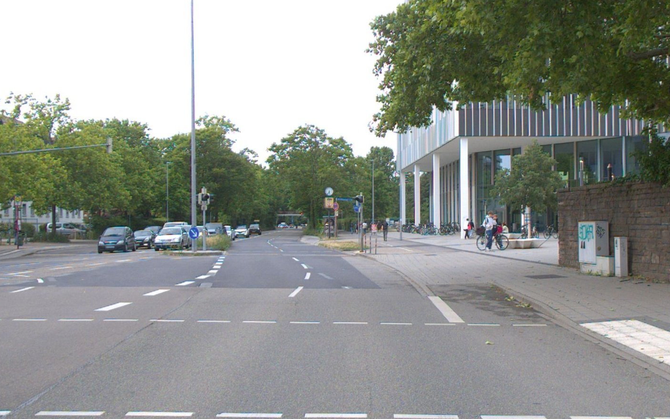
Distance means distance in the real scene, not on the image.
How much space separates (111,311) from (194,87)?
28.0 meters

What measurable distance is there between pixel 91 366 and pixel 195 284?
11580 millimetres

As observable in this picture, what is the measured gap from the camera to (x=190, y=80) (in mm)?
40143

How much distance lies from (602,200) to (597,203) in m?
0.37

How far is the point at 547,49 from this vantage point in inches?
521

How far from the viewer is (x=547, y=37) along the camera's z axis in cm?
1327

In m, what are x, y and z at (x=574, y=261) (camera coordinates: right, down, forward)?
(7.18, 1.50, 22.61)

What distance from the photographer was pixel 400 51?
1843cm

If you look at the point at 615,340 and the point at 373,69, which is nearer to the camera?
the point at 615,340

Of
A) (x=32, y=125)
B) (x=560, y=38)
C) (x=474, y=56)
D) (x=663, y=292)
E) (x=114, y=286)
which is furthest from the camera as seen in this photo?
(x=32, y=125)

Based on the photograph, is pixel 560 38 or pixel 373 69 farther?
pixel 373 69

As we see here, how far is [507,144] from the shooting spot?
6995cm

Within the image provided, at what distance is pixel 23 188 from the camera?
5643cm

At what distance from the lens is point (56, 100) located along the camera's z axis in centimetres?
7173

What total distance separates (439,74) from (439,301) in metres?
5.67

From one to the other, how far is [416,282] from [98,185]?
54.7 m

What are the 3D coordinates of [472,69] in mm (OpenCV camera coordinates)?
(3323, -3234, 18390)

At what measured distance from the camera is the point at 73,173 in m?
70.9

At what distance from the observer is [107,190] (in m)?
71.1

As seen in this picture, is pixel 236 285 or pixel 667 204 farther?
pixel 236 285

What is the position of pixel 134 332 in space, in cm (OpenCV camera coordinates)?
(-274, 161, 1067)

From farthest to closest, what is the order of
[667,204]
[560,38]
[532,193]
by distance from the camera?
[532,193], [667,204], [560,38]

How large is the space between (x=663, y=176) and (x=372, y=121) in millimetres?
7140
